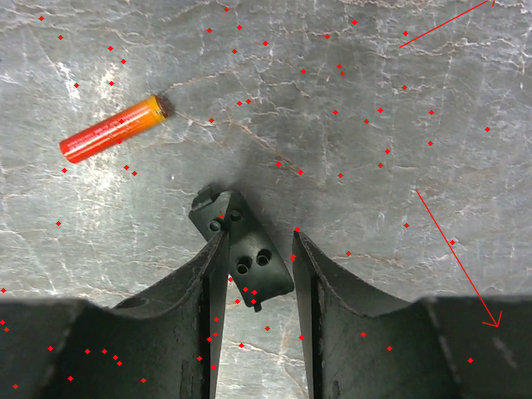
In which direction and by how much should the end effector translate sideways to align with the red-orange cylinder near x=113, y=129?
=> It's 0.056 meters to the left.
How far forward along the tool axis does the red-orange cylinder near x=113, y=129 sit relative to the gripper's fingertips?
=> Approx. 0.020 meters.
